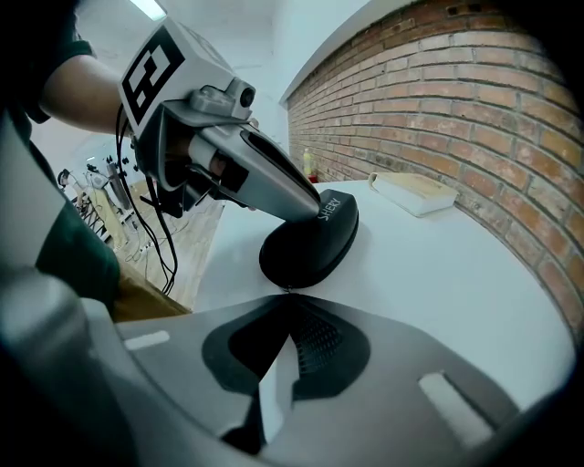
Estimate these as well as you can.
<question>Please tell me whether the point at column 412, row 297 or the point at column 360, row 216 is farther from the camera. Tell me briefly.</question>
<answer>Looks like the point at column 360, row 216.</answer>
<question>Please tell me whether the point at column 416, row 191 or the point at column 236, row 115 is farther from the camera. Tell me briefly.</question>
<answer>Looks like the point at column 416, row 191.</answer>
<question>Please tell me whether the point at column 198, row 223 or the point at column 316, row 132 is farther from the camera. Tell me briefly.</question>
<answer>Looks like the point at column 198, row 223.</answer>
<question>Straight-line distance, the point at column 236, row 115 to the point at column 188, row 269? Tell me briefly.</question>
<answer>About 55 inches.</answer>
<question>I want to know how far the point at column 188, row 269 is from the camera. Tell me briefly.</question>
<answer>42 inches or so.</answer>
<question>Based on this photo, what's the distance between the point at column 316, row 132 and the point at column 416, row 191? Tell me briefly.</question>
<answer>Roughly 46 inches in a straight line.</answer>
